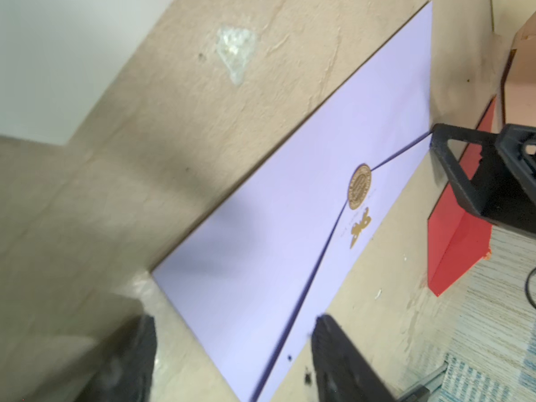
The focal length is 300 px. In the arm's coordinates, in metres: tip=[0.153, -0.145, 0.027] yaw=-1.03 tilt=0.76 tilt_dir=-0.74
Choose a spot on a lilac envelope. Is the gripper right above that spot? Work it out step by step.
Lilac envelope: at (252, 276)
Going straight down, the gripper lands at: (201, 296)
Error right in the picture ≈ 0.026 m
Error up in the picture ≈ -0.004 m
Picture right, in the arm's axes = (cos(yaw), sin(yaw)) = (cos(-1.03), sin(-1.03)) = (0.515, -0.857)
Picture up, in the arm's axes = (-sin(yaw), cos(yaw)) = (0.857, 0.515)
Move = error right × picture right + error up × picture up = 0.026 × (0.515, -0.857) + (-0.004) × (0.857, 0.515) = (0.010, -0.024) m
Target = tip + move = (0.153, -0.145) + (0.010, -0.024) = (0.163, -0.169) m
Length of the move = √(0.010² + (-0.024)²) = 0.026 m
Lined up (within 0.02 m)? 0.026 ≥ 0.02, so no
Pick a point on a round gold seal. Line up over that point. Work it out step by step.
Round gold seal: at (361, 182)
Going straight down, the gripper lands at: (201, 296)
Error right in the picture ≈ 0.113 m
Error up in the picture ≈ 0.014 m
Picture right, in the arm's axes = (cos(yaw), sin(yaw)) = (cos(-1.03), sin(-1.03)) = (0.515, -0.857)
Picture up, in the arm's axes = (-sin(yaw), cos(yaw)) = (0.857, 0.515)
Move = error right × picture right + error up × picture up = 0.113 × (0.515, -0.857) + 0.014 × (0.857, 0.515) = (0.070, -0.090) m
Target = tip + move = (0.153, -0.145) + (0.070, -0.090) = (0.223, -0.235) m
Length of the move = √(0.070² + (-0.090)²) = 0.114 m
Lined up before moving (within 0.02 m)? 0.114 ≥ 0.02, so no
